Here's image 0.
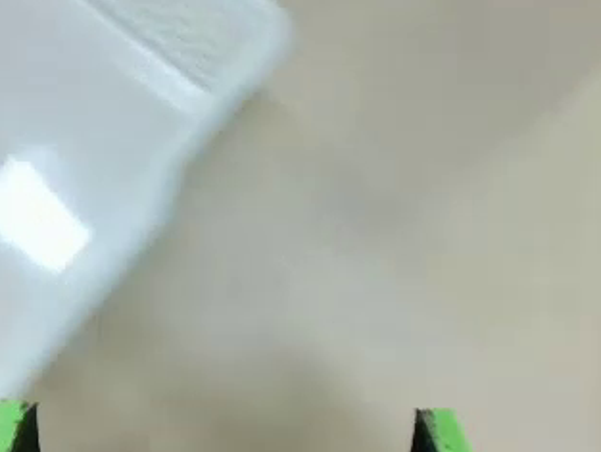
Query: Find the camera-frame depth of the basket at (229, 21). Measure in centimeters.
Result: I'd estimate 21.5 cm.
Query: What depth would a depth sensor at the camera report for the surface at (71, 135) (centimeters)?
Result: Roughly 25.3 cm.
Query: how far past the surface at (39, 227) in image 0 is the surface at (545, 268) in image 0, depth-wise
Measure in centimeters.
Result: About 4.3 cm.
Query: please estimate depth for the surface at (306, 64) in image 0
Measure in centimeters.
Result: It's 27.8 cm away.
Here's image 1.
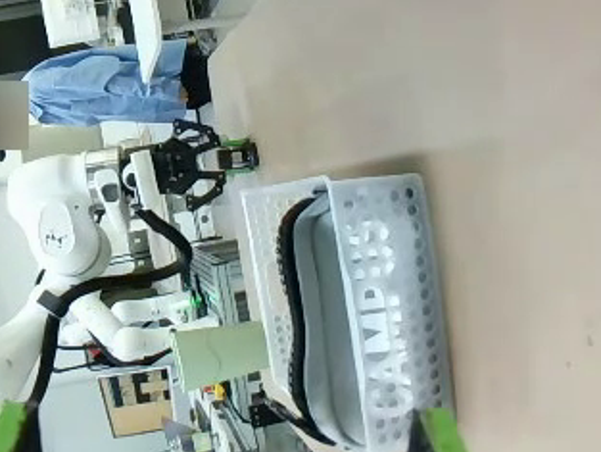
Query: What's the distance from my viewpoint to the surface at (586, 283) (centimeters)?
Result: Roughly 32.6 cm.
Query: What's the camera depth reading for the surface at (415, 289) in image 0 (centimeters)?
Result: It's about 27.5 cm away.
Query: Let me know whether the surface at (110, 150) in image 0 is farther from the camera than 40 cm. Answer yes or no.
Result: No.
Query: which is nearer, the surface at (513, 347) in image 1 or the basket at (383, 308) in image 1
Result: The surface at (513, 347) in image 1, it seems.
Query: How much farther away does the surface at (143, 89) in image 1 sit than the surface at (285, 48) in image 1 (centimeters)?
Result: It's 137.2 cm farther away.
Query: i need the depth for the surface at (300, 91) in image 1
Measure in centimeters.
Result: The camera is 71.2 cm from the surface at (300, 91) in image 1.
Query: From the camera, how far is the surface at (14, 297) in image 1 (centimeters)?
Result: 481.9 cm from the camera.
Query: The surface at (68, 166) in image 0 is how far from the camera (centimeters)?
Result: 25.2 cm or so.
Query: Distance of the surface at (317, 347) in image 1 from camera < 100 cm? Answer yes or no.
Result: Yes.
